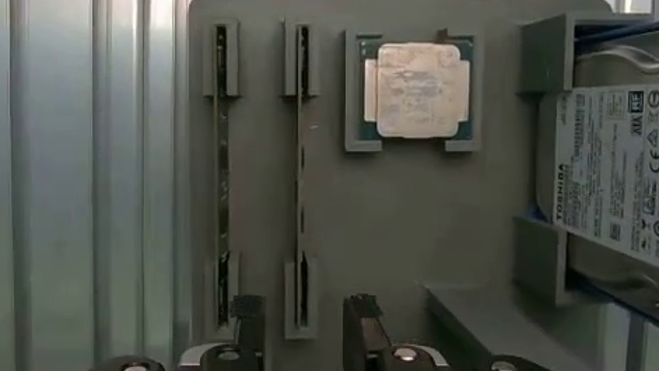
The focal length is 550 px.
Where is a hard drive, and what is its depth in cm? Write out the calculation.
Pixel: (631, 144)
Opposite edges: (631, 30), (631, 308)
Apparent span = 308 - 30 = 278 px
Actual span ~ 10.3 cm
Distance = focal length * actual span / apparent span = 550 * 10.3 / 278 = 20.4 cm
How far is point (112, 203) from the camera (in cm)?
27.1
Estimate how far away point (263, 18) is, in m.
0.260
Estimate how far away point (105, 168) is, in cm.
27.0
